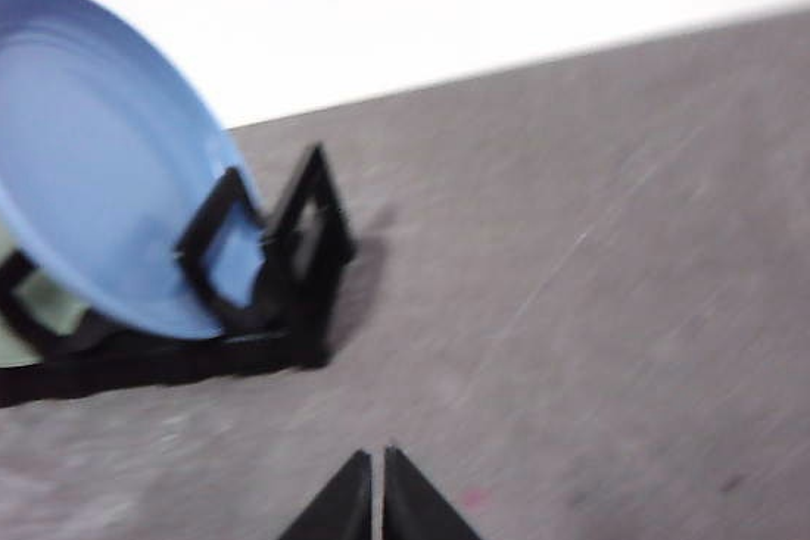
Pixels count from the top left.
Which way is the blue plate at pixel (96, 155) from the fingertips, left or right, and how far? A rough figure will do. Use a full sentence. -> The lateral offset of the blue plate at pixel (96, 155) from the gripper fingertips is 150 millimeters left.
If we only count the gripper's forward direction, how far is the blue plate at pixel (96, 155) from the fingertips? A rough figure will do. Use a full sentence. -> Ignoring sideways offset, the blue plate at pixel (96, 155) is ahead of the fingertips along the approach axis by 263 millimeters.
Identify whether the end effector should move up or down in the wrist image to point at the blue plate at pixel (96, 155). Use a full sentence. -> To point straight at the blue plate at pixel (96, 155), the robot's hand shifts in its camera picture up.
